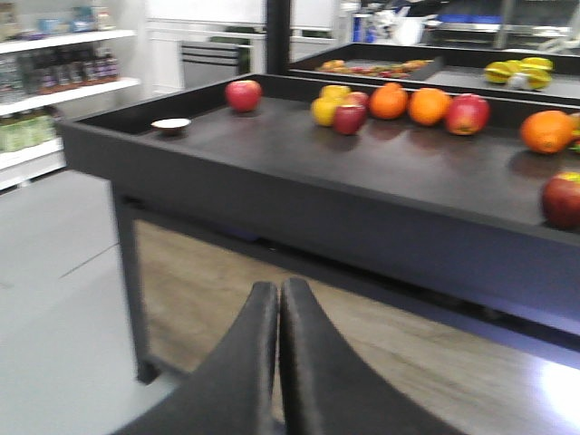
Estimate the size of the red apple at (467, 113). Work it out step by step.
True span ≈ 9.6 cm
Endpoints: (467, 93), (467, 134)
Span in pixels = 134 - 93 = 41 px
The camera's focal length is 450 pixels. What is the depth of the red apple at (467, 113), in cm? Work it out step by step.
Distance from the camera = focal length · true span / span in pixels = 450 · 9.6 / 41 = 105.4 cm
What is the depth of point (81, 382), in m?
1.286
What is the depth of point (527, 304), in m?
0.554
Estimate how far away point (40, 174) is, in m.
2.617
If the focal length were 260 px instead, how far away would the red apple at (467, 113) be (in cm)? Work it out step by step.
Distance from the camera = focal length · true span / span in pixels = 260 · 9.6 / 41 = 60.9 cm
